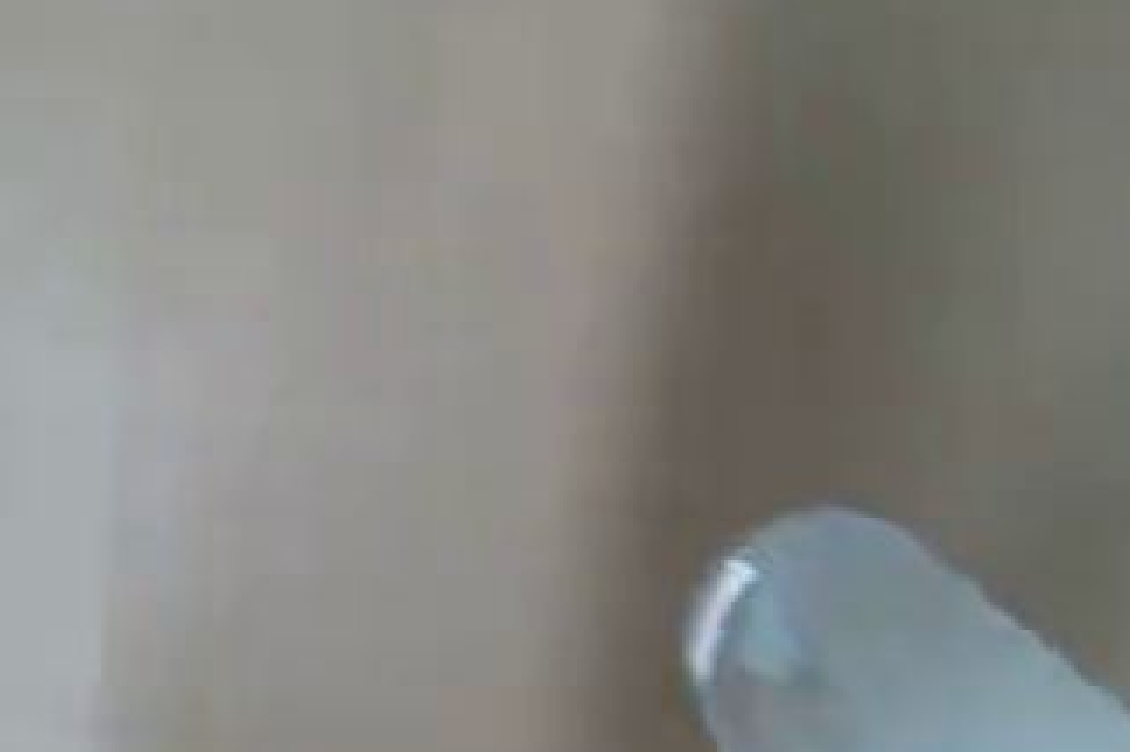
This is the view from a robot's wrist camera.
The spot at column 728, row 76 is 0.0 cm above the work surface.
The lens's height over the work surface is 42.7 cm.
